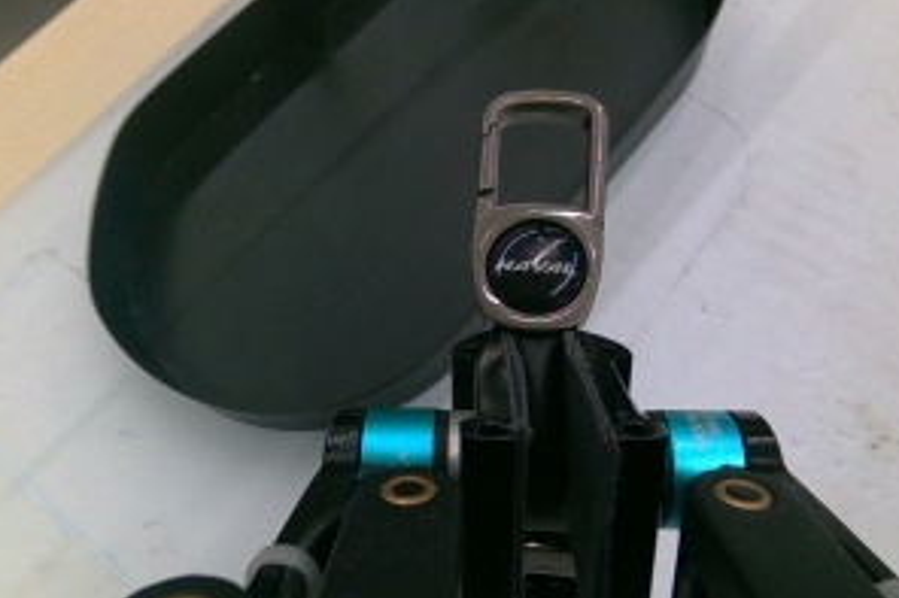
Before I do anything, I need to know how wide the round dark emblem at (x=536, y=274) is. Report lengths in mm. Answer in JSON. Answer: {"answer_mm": 13}
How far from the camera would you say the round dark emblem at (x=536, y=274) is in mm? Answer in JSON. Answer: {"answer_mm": 91}
